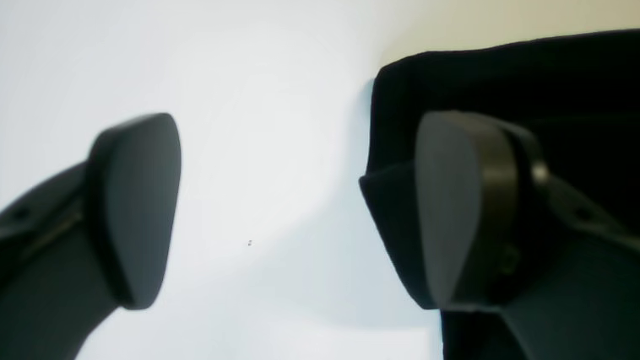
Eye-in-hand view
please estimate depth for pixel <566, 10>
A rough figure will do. 20 centimetres
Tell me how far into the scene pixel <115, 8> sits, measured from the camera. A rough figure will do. 27 centimetres
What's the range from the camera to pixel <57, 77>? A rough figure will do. 27 centimetres
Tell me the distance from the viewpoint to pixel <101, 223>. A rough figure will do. 8 centimetres
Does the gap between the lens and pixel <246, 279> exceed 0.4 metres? no
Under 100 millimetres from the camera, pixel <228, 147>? no
